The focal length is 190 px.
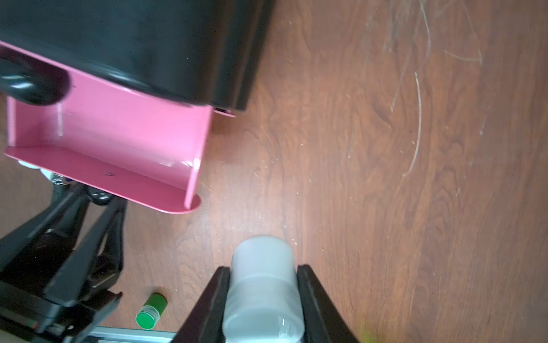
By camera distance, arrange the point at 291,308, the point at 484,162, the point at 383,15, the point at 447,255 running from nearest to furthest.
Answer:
the point at 291,308, the point at 383,15, the point at 484,162, the point at 447,255

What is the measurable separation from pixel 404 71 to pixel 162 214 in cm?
36.8

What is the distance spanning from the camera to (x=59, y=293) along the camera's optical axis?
0.15 meters

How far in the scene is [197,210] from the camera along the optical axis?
0.29m

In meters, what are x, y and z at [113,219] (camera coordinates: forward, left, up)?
(0.178, 0.142, -0.044)

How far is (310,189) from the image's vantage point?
0.864ft

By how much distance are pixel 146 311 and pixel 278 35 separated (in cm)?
41.7

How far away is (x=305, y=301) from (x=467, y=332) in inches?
15.86

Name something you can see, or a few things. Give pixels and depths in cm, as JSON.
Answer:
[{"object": "white jar", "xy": [263, 294], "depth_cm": 7.0}]

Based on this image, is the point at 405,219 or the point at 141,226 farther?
the point at 141,226

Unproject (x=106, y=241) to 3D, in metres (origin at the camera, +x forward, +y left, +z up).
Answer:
(0.186, 0.155, -0.066)

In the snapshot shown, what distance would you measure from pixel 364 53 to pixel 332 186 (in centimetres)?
15.2

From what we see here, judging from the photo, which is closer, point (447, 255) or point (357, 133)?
point (357, 133)

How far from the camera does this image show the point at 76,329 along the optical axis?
15.7 centimetres

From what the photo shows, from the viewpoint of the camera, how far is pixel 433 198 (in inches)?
9.80

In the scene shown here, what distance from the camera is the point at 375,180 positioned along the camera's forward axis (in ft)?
0.82

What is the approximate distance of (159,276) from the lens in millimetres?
322

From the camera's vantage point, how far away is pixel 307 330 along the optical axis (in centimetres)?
6.7
